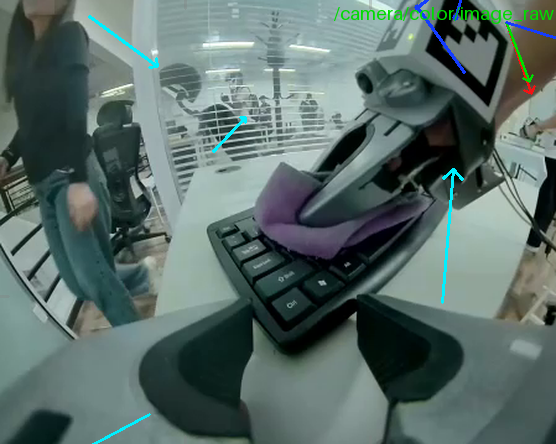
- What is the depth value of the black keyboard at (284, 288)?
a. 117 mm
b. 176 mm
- a.
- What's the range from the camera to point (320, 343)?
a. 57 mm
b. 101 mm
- b.
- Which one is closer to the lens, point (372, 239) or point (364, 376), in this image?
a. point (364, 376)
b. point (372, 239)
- a.
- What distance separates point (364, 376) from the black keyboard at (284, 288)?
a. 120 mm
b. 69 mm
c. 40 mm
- b.
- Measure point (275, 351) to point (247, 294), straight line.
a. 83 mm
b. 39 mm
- b.
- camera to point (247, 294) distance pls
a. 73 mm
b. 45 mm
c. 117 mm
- c.
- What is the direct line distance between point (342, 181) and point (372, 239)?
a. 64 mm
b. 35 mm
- a.
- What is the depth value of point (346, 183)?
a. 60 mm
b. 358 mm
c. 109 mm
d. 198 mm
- c.
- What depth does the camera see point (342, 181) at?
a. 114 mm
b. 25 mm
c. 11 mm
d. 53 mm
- a.
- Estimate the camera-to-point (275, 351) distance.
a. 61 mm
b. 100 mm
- b.
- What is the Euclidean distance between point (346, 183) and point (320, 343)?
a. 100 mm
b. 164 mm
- a.
